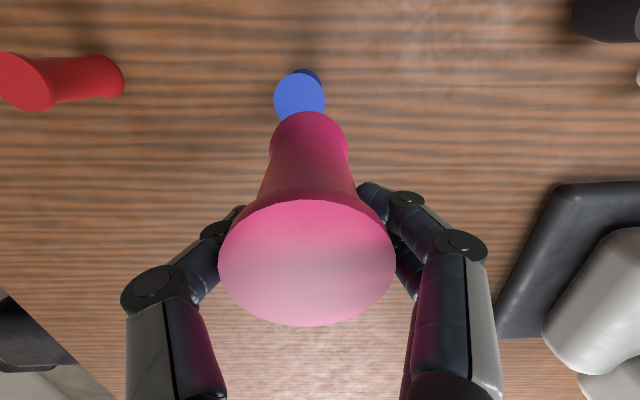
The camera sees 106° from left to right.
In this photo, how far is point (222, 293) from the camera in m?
0.65

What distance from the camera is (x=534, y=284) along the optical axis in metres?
0.58

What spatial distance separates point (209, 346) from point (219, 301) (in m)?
0.70

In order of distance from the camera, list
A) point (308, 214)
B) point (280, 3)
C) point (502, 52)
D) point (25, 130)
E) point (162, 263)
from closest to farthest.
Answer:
point (308, 214) < point (280, 3) < point (502, 52) < point (25, 130) < point (162, 263)

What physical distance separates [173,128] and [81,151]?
18.5 centimetres

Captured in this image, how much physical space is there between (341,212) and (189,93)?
17.22 inches

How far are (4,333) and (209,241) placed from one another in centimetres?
240.5

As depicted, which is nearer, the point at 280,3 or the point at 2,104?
the point at 280,3

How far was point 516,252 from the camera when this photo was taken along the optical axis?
0.60 meters

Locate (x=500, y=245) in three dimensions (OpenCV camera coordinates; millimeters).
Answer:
(437, 110, 587)

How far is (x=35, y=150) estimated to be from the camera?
1.462 feet

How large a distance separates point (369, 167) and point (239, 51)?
11.60 inches

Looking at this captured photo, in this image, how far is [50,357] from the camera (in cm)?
154.9

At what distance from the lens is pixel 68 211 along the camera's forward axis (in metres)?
0.51

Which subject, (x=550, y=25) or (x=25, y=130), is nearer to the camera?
(x=550, y=25)

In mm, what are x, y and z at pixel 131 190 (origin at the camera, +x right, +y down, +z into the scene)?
(-382, -19, 491)

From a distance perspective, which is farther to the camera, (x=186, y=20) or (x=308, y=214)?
(x=186, y=20)

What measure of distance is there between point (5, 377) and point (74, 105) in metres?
3.33

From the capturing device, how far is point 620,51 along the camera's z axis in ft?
1.26

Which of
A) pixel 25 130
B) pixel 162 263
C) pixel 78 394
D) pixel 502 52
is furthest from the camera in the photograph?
pixel 78 394

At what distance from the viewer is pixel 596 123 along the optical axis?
442mm

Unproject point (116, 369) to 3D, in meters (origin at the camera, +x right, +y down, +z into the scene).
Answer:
(-0.705, 0.587, 0.840)

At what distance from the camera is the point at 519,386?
0.97 m
